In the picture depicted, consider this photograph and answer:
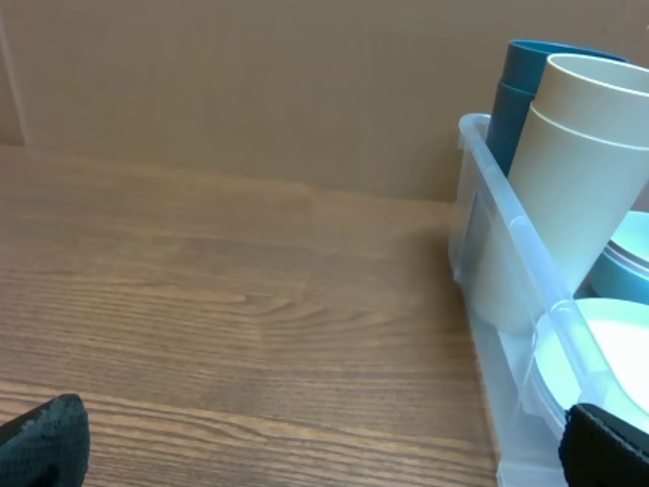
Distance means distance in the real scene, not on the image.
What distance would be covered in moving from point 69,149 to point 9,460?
0.647m

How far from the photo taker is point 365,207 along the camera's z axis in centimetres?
57.6

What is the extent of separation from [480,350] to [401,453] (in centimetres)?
11.6

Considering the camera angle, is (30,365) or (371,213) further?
(371,213)

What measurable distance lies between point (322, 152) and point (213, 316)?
0.295m

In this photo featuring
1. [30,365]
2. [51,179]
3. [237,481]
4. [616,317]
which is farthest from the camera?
[51,179]

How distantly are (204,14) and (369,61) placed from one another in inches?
7.47

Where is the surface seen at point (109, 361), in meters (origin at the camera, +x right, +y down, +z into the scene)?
(-0.145, 0.079, 0.325)

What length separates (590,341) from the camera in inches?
6.94

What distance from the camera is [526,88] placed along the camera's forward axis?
372 mm

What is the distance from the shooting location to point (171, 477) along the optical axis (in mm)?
257

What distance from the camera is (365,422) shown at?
30.3 centimetres

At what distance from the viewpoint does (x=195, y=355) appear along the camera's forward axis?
33.9cm

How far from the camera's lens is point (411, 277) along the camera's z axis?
0.455 metres

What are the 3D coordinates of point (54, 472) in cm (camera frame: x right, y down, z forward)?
(-4.7, 4.0, 8.4)

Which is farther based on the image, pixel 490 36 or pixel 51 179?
pixel 51 179

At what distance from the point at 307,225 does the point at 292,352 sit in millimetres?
198

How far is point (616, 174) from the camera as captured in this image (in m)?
0.292

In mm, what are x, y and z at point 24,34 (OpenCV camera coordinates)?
(-349, -243, 563)

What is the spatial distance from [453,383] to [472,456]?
0.193ft

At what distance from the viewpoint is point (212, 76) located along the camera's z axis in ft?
1.861

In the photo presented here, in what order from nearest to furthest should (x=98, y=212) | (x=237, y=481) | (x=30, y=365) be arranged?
(x=237, y=481) < (x=30, y=365) < (x=98, y=212)

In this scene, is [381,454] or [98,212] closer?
[381,454]
